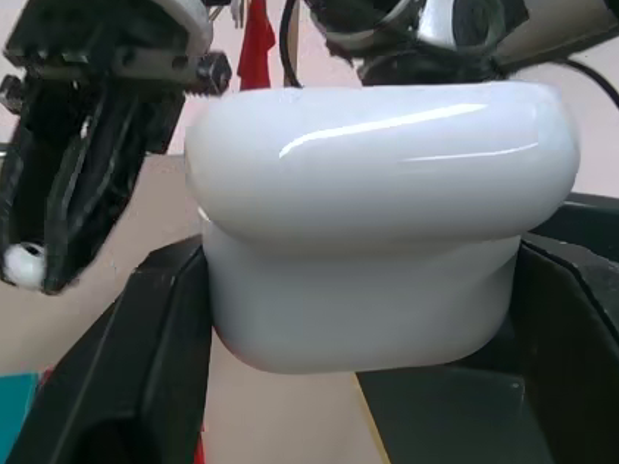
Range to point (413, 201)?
7.4cm
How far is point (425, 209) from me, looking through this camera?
7.5cm
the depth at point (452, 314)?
9.2cm
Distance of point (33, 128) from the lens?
18.6cm
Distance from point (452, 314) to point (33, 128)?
15.4cm
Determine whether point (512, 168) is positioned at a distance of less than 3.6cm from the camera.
No
